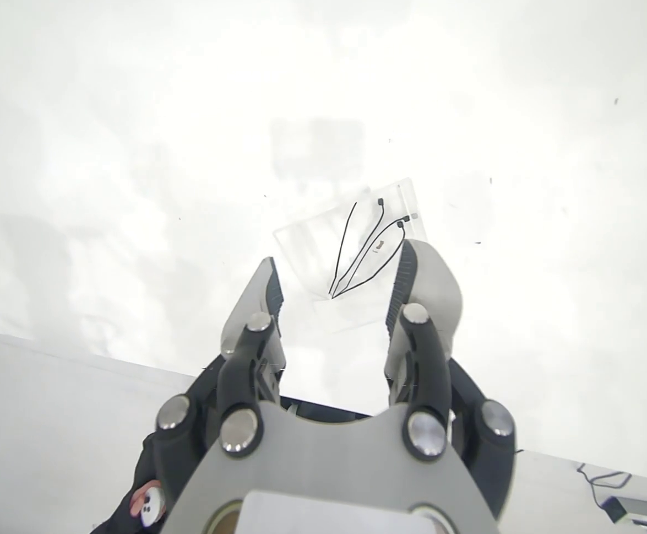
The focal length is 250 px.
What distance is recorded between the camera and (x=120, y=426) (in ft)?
5.001

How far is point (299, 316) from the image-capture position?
9.47 inches

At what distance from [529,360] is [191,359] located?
0.348 metres

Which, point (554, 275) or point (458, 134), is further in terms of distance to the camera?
point (554, 275)

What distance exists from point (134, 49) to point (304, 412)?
0.360 metres

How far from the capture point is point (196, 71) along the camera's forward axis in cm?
16.2

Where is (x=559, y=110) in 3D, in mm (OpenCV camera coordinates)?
(147, -98, 142)

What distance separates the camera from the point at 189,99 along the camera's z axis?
6.69 inches

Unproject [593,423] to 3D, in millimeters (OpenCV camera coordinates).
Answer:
(286, 165, 253)

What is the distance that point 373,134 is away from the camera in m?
0.163

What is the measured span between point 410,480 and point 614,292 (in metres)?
0.257

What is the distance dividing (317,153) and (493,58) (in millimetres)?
119

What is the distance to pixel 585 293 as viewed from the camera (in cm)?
19.1

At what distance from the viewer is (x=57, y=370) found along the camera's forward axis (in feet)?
4.527

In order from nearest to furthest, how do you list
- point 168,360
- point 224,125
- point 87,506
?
1. point 224,125
2. point 168,360
3. point 87,506

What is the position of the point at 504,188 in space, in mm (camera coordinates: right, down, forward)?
(129, -56, 166)

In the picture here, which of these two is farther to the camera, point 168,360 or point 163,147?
point 168,360

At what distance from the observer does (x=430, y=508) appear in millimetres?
49

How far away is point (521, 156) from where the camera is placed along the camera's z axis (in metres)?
0.156

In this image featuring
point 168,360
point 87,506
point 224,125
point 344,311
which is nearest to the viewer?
point 224,125

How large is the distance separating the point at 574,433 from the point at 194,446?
1.275ft

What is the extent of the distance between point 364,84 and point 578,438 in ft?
1.365
